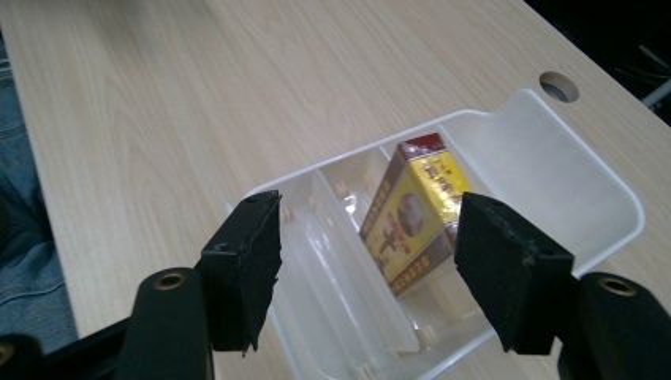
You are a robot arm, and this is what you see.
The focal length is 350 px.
Input: what is distance between the spot at pixel (288, 205) and the spot at pixel (445, 288)
(Unit: metres)
Output: They're about 0.132 meters apart.
Input: depth of the spot at pixel (288, 205) relative to the spot at pixel (523, 241), how much more
(Unit: metres)
Output: Just about 0.192 meters.
Input: I'd like to know which is nearer the camera: the spot at pixel (445, 288) or the spot at pixel (491, 235).
Output: The nearer one is the spot at pixel (491, 235).
Input: What's the depth to the spot at pixel (100, 151)? (Unit: metres)
Output: The depth is 0.285 meters.
Input: I'd like the distance from the camera to the spot at pixel (152, 249). (Unit: metres)
Output: It's about 0.253 meters away.
